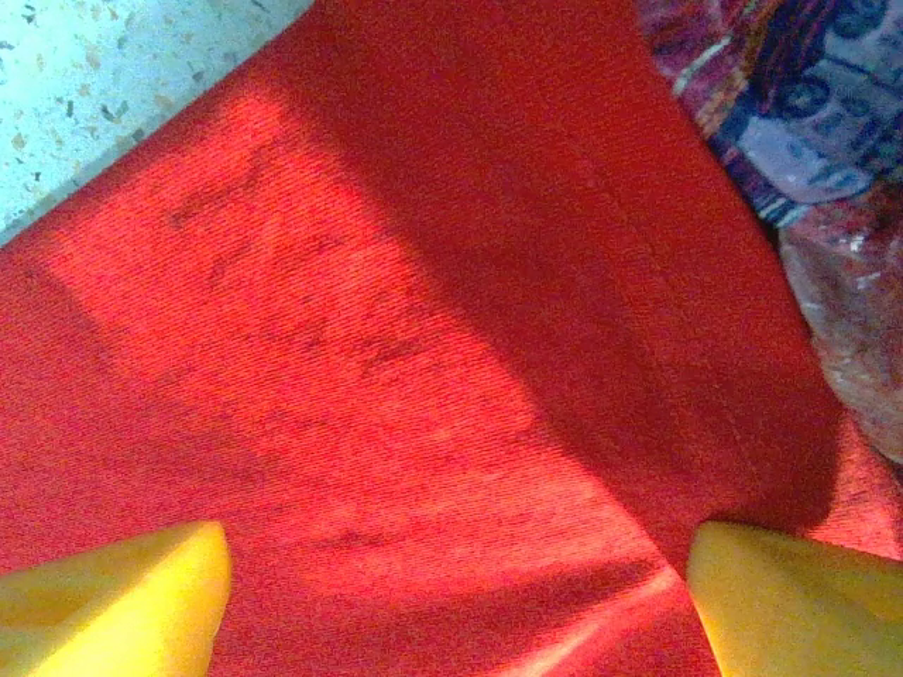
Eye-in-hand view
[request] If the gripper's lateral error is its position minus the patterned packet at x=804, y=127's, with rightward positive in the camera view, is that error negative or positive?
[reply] negative
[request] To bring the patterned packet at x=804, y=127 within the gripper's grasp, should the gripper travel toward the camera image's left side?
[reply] no
